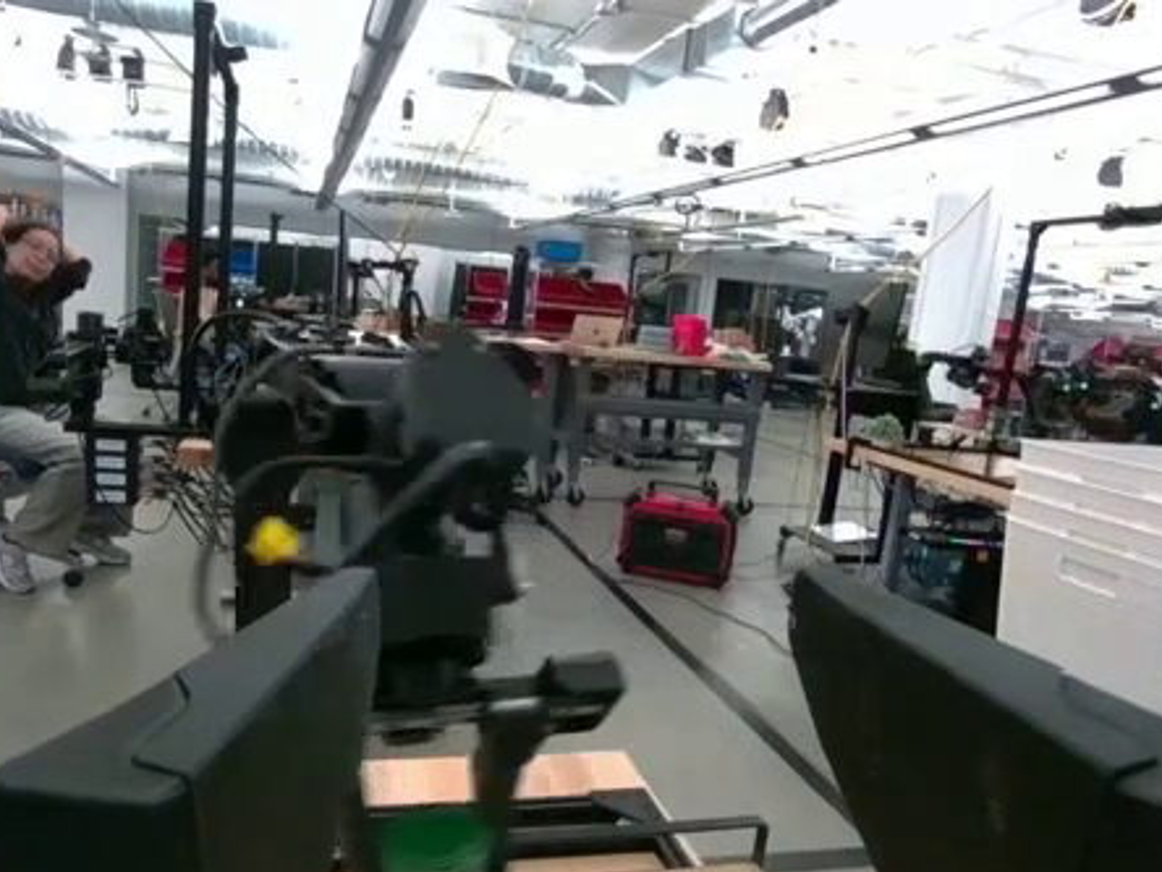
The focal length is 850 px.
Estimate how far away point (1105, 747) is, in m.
0.062
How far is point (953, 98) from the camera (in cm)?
492.5
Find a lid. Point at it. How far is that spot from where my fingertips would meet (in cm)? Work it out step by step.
Where the fingertips would meet: pixel (586, 610), depth ≈ 10.9 cm
Lid: pixel (435, 839), depth ≈ 32.8 cm
Ahead = object depth - fingertip depth = 32.8 - 10.9 = 21.9 cm
Right of the fingertips ≈ -3.7 cm
Down from the fingertips ≈ 12.6 cm
Total distance = √(ahead² + right² + down²) = √(21.9² + (-3.7)² + 12.6²) = 25.5 cm
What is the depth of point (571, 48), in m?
5.276
